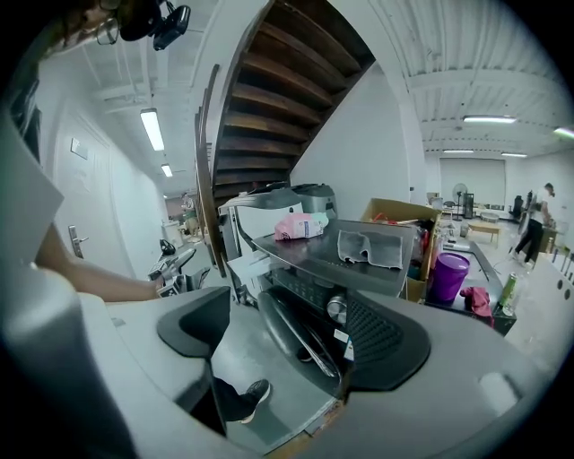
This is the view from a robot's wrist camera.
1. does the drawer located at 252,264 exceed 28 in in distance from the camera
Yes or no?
No.
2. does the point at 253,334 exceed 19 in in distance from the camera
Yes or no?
Yes.
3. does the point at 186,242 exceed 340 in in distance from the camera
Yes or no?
No.
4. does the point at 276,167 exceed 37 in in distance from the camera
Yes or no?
Yes.
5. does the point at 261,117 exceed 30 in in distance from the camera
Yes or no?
Yes.
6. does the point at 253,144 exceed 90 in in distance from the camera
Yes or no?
No.
